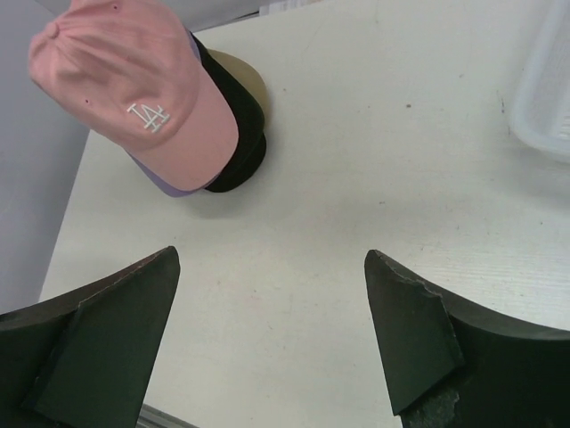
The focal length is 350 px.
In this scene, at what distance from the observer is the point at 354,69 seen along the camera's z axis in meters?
0.534

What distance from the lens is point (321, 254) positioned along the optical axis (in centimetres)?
48.1

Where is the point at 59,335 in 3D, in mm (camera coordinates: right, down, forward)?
(-47, 24, 72)

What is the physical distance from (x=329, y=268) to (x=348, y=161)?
0.506ft

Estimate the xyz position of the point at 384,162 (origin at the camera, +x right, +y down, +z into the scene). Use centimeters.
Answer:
(13.5, -7.7, 47.4)

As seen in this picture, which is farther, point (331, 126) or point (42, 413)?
point (331, 126)

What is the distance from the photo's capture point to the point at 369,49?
531 mm

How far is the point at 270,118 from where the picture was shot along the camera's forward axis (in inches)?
22.91

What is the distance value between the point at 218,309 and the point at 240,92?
0.318m

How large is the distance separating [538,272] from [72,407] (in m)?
0.428

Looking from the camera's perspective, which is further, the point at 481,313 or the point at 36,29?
the point at 36,29

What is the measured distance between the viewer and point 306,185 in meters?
0.519

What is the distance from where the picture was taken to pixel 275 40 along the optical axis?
0.626 meters

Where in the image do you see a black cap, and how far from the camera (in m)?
(248, 123), 0.474 m

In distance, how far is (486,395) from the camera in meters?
0.063

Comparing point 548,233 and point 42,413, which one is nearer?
point 42,413

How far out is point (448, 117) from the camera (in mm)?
451

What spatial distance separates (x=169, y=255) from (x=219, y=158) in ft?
1.051
